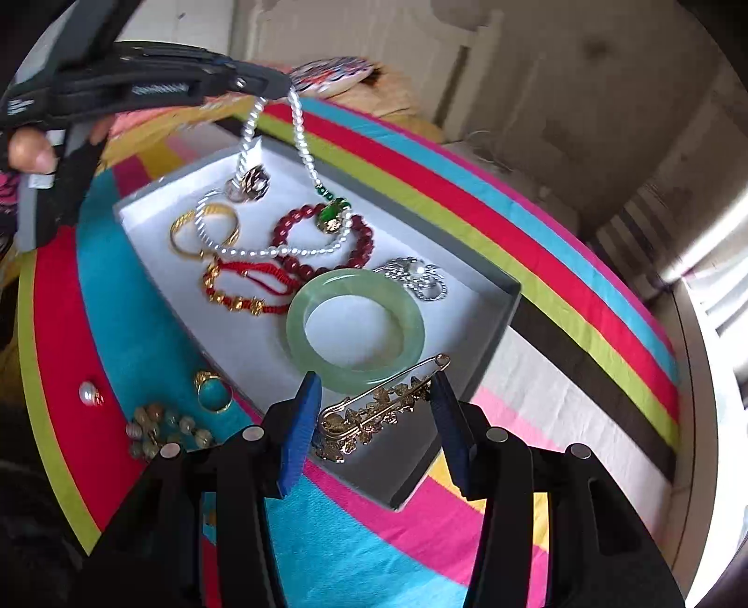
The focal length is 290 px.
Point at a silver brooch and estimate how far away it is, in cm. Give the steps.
Location: (421, 276)
Edges: (391, 260), (446, 294)
Span in pixels = sqrt((446 - 391)^2 + (294 - 260)^2) = 65 px
Actual span ≈ 4.7 cm
Depth = focal length * actual span / span in pixels = 290 * 4.7 / 65 = 21.0 cm
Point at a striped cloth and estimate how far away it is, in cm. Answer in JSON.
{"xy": [468, 197], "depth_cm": 31.9}
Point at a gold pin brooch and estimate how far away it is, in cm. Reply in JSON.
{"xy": [374, 402], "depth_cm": 12.0}
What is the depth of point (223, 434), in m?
0.13
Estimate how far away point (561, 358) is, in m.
0.21
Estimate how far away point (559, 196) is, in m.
0.83
